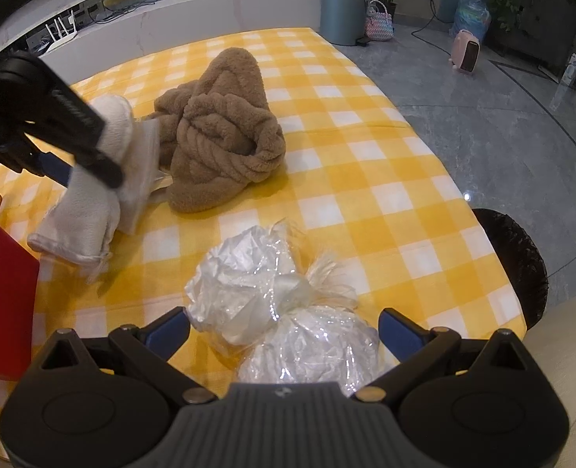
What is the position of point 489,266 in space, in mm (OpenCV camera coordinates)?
(161, 25, 190)

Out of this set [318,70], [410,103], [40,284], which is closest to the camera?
[40,284]

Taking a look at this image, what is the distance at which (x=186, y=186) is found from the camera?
211mm

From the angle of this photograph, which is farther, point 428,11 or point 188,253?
point 428,11

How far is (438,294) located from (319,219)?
0.102 metres

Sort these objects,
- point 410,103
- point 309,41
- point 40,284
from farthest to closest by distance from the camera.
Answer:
point 410,103, point 309,41, point 40,284

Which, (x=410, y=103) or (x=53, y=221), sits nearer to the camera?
(x=53, y=221)

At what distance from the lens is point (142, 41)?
113.9 cm

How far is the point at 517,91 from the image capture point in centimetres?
119.9

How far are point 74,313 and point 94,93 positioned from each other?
0.363 metres

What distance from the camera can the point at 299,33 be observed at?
0.418 m

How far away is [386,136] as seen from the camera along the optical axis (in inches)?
10.39

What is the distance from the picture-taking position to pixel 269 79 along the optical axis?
319mm

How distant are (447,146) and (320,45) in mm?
684

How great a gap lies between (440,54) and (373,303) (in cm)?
181.1

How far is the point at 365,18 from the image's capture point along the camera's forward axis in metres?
1.169

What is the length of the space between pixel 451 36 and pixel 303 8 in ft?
4.040

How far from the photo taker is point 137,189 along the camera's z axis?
0.192 metres

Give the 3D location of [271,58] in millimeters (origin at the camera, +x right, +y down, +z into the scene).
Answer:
(-22, -248, 356)

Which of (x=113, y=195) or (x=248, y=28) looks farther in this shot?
(x=248, y=28)

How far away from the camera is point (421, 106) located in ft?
3.213

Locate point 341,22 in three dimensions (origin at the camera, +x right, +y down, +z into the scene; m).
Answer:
(0.269, -1.064, 1.164)

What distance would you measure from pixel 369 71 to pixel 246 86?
115.6 cm
